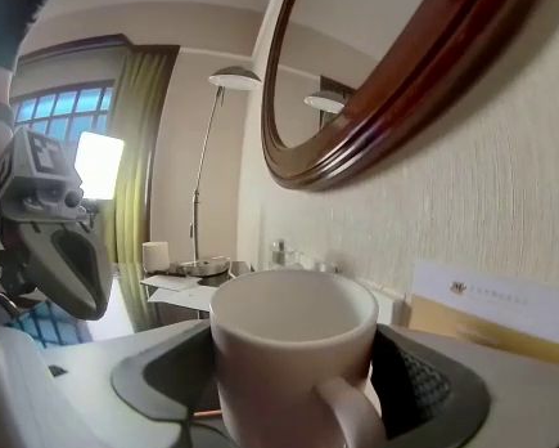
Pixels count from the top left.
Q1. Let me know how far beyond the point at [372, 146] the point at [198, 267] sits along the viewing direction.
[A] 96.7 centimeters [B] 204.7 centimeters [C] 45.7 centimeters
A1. [C]

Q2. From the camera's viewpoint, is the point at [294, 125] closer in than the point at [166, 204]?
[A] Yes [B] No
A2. [A]

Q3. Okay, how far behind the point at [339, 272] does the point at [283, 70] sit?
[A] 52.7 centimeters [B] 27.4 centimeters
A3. [B]

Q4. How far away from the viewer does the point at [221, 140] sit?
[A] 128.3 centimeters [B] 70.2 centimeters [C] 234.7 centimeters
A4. [A]

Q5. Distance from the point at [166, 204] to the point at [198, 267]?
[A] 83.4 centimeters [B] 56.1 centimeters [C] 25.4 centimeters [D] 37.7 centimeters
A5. [A]

